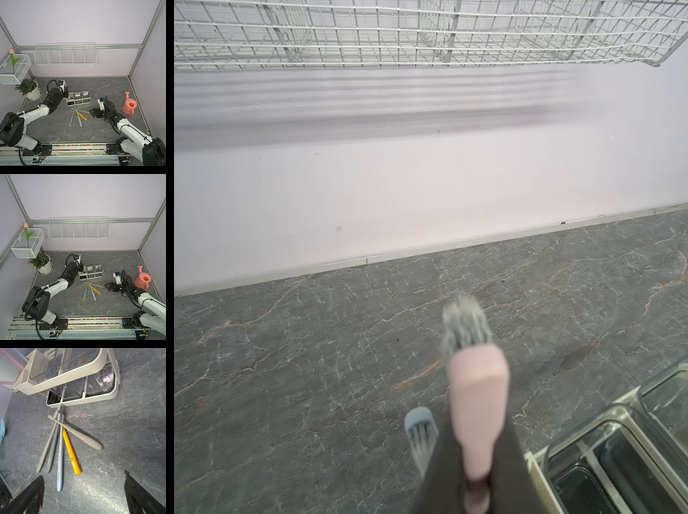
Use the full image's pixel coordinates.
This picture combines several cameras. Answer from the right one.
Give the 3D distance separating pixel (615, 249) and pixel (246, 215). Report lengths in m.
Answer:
0.548 meters
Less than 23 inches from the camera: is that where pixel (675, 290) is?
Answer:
Yes
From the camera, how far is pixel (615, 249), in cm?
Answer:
44.3 centimeters
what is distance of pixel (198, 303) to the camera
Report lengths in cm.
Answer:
41.4 centimeters
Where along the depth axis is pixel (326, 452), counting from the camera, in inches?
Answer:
10.8 inches
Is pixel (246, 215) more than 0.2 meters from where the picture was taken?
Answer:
Yes
